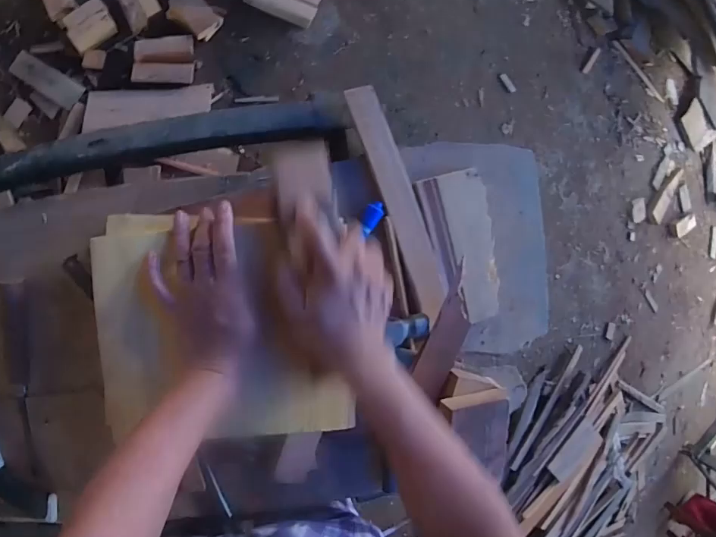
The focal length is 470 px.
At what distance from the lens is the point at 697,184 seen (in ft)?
5.637

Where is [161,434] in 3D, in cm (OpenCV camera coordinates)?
(-13.7, 11.7, 29.3)

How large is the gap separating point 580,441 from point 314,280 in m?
1.532

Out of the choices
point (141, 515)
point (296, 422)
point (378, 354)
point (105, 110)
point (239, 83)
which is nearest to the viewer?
point (141, 515)

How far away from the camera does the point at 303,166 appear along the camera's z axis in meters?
0.422

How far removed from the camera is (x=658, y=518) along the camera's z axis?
1.912m

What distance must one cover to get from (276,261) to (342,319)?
0.278 ft

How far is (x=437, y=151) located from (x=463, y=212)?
8.5 cm

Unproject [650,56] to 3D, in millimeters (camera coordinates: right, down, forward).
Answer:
(1313, -954, 1608)

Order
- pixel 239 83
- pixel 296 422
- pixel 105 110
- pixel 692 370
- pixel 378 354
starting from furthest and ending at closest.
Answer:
pixel 692 370
pixel 239 83
pixel 105 110
pixel 296 422
pixel 378 354

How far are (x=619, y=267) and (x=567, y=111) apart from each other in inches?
23.75

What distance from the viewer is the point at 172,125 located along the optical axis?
47.0 cm

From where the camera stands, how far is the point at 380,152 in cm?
52.7

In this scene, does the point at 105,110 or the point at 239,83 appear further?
the point at 239,83

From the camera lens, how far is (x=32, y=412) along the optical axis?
42.9 centimetres

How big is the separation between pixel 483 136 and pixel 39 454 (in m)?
1.347

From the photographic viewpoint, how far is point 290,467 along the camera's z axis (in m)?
0.513

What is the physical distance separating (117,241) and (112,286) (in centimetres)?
4.2

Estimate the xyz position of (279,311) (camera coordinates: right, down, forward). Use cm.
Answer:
(-7.0, 3.8, 41.2)

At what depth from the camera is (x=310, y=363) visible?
0.421 meters

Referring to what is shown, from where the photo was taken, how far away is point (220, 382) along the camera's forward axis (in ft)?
1.229

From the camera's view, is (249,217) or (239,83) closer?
(249,217)
